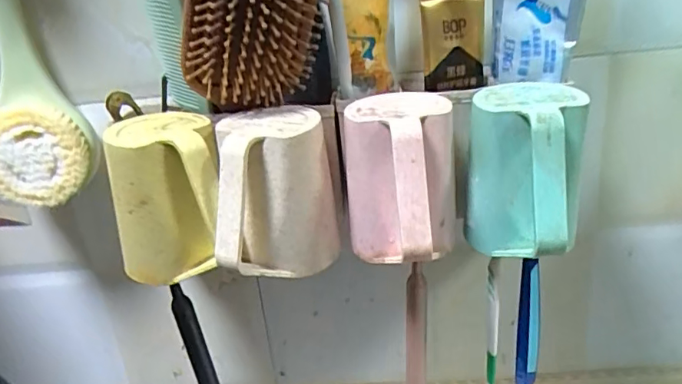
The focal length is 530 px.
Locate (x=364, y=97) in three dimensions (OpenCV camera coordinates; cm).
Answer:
(1.6, -6.3, 35.4)

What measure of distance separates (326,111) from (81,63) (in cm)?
20.4

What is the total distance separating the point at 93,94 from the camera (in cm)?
41.8

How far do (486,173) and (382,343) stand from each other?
0.776ft

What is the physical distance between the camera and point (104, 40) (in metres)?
0.40

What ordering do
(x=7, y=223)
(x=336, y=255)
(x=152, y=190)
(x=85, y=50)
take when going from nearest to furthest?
1. (x=152, y=190)
2. (x=336, y=255)
3. (x=85, y=50)
4. (x=7, y=223)

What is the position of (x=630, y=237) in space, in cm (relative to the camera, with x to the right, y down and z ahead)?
(24.9, 3.9, 45.5)

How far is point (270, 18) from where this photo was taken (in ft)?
1.03

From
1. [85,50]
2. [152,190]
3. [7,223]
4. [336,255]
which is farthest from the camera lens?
[7,223]

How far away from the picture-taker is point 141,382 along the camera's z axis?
1.733 feet

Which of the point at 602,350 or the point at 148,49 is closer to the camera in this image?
the point at 148,49

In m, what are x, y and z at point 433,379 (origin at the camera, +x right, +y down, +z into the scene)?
(0.092, 0.187, 0.528)

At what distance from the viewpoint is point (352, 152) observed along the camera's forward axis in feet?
1.04

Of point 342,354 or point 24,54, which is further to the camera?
point 342,354

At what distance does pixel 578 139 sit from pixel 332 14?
16.8cm

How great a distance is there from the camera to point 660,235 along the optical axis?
45.7 cm

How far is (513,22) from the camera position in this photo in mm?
362

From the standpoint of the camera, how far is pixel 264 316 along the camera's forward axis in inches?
19.45

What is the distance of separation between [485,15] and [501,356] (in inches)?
12.23

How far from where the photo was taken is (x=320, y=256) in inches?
13.60

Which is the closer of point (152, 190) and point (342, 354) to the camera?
point (152, 190)

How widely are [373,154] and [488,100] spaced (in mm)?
82
